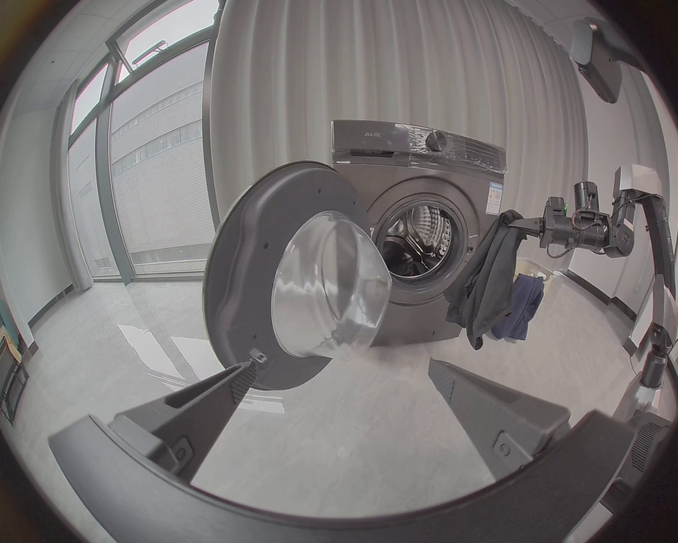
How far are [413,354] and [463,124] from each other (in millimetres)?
1298

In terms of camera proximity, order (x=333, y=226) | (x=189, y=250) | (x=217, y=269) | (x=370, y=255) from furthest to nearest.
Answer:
(x=189, y=250)
(x=370, y=255)
(x=333, y=226)
(x=217, y=269)

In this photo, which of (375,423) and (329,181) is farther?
(375,423)

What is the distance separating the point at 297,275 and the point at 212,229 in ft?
4.247

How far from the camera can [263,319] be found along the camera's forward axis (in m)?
0.232

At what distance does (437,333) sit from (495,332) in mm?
350

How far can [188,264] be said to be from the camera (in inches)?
51.40

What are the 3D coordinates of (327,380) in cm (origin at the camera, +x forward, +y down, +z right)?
(63.6, 41.8, -4.3)

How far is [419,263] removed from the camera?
733 mm

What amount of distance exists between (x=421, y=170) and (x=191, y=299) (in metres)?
1.512

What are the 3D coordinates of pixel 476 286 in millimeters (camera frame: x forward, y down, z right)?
(349, 35, 307)

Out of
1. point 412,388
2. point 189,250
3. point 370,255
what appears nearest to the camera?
point 370,255

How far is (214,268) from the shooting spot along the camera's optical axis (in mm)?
179

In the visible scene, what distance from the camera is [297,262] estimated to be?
0.258 meters

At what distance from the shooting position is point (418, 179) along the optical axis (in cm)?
47.7

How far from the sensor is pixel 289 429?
460mm

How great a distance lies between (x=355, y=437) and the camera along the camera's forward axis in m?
0.442

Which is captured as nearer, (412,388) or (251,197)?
(251,197)

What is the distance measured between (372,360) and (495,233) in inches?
25.17

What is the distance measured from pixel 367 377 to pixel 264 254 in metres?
0.642

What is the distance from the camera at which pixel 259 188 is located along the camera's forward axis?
20.2cm

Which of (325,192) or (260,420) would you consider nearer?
(325,192)

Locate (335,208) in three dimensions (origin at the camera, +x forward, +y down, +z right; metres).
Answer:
(0.327, -0.116, -0.006)
